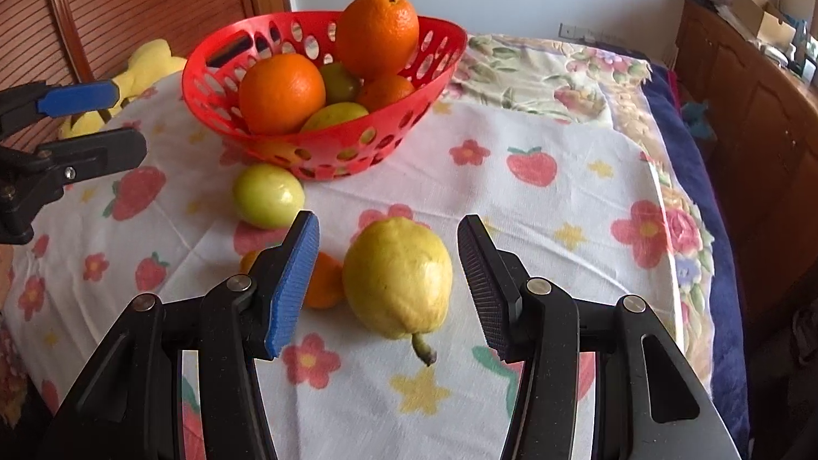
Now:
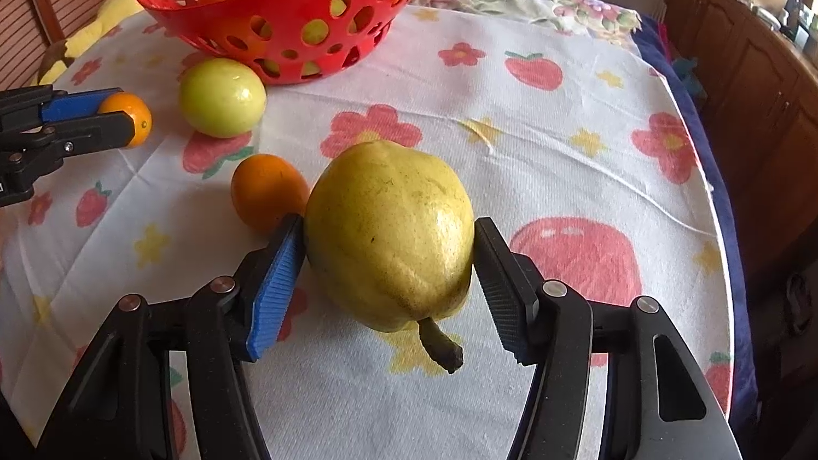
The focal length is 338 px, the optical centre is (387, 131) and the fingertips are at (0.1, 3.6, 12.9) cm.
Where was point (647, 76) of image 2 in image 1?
[637, 162]
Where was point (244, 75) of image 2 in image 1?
[287, 182]
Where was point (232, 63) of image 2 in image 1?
[275, 169]
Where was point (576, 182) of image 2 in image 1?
[554, 273]
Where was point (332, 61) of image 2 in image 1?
[359, 166]
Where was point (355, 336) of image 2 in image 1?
[375, 386]
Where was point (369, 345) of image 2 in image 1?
[384, 393]
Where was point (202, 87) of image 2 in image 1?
[253, 194]
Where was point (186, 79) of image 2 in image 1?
[238, 182]
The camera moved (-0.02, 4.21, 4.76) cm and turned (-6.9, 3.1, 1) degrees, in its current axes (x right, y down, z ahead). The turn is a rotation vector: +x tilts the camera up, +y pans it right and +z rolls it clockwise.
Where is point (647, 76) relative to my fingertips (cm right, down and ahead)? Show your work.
Same point in image 1: (637, 162)
Lens distortion: too large to triangulate
Depth by eye: about 23.1 cm
Right of the camera: about 23.1 cm
Down from the camera: about -4.9 cm
From the fingertips = (right, down, depth) - fingertips = (23.1, -4.9, 23.1) - (0.1, 3.6, 12.9) = (23.0, -8.5, 10.2) cm
Between the fingers? no
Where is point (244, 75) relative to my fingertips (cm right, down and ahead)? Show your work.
Same point in image 1: (287, 182)
Lens distortion: too large to triangulate
Depth by eye: about 17.8 cm
Right of the camera: about -8.1 cm
Down from the camera: about -3.2 cm
From the fingertips = (right, down, depth) - fingertips = (-8.1, -3.2, 17.8) - (0.1, 3.6, 12.9) = (-8.2, -6.8, 4.9) cm
Between the fingers? no
